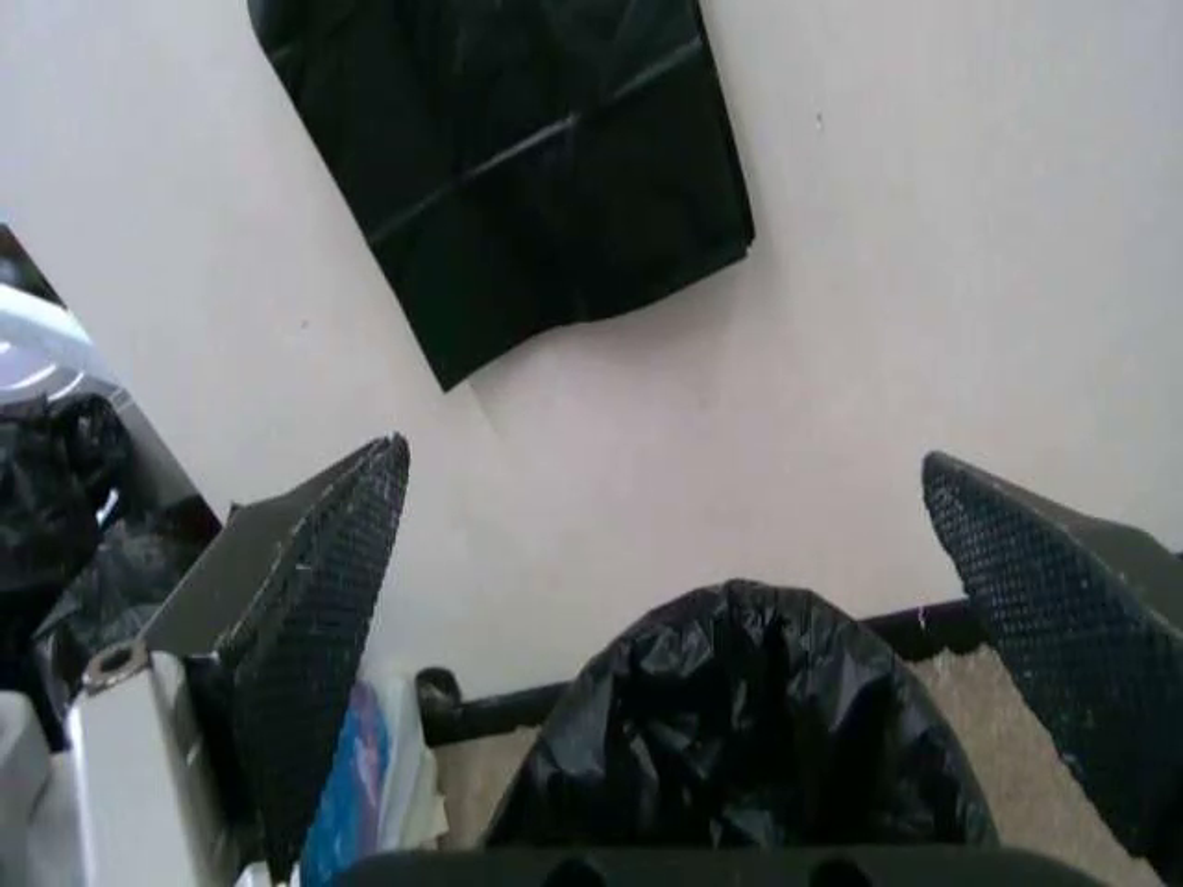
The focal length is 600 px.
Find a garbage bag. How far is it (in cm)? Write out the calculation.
Location: (531, 157)
Edges: (345, 196), (707, 43)
Size in the image = sqrt((707 - 345)^2 + (196 - 43)^2) = 393 px
Actual size ≈ 29.4 cm
Distance = focal length * actual size / size in the image = 600 * 29.4 / 393 = 44.9 cm
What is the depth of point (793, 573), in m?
0.626
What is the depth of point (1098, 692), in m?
0.078
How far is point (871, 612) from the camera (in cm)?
63.0
